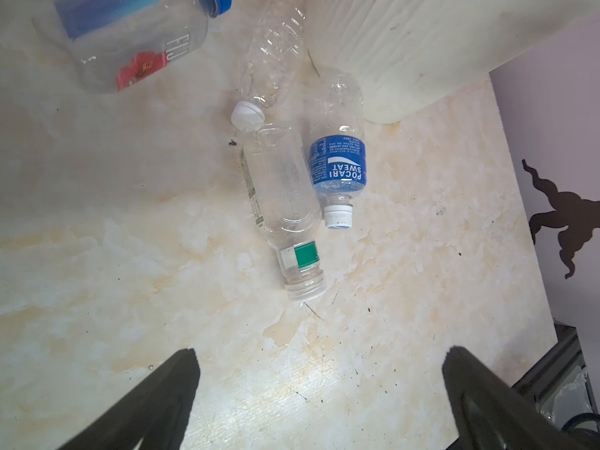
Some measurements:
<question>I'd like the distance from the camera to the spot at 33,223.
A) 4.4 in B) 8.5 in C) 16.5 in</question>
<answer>B) 8.5 in</answer>
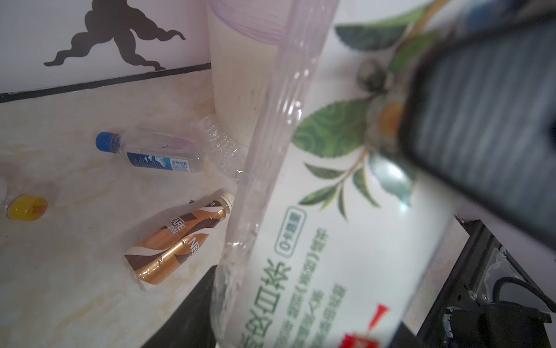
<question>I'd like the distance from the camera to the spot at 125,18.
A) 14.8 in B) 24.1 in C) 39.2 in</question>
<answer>A) 14.8 in</answer>
